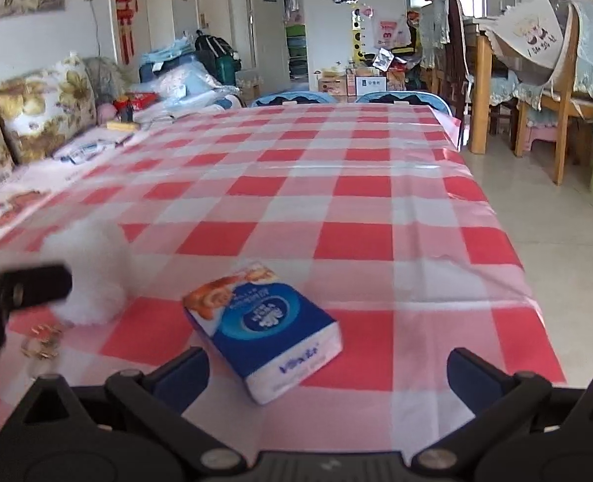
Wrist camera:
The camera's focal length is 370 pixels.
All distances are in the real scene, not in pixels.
From the spot at (316, 197) to the spot at (150, 39) it is 265 cm.
The spot at (196, 373) is at a depth of 11 cm.
From the lens, the spot at (447, 400) is about 13 cm away.
